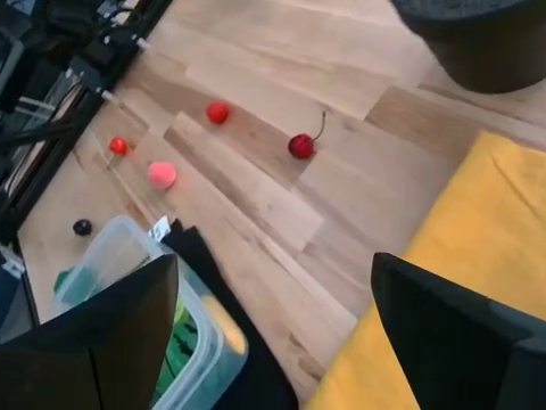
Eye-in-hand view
camera-nearest of the spot at pixel (529, 32) and the cherry at (303, 145)	spot at pixel (529, 32)
viewer distance to the spot at pixel (336, 80) (centimetres)	36
d(the spot at pixel (336, 80), the cherry at (303, 145)) (centimetres)	8
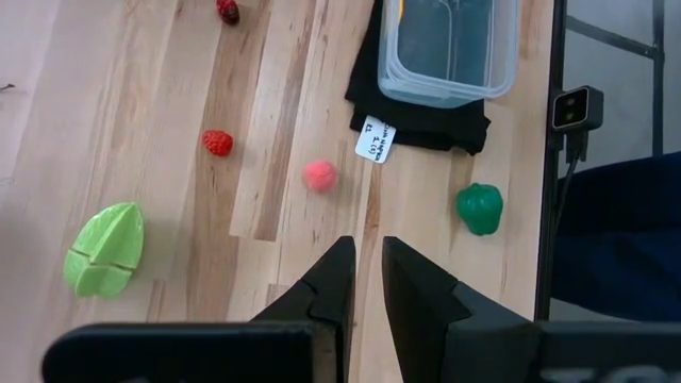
viewer distance to the spot at pixel (636, 353) (centimetres)	4
d(the red berry at (218, 140), the spot at pixel (636, 353)) (centimetres)	32
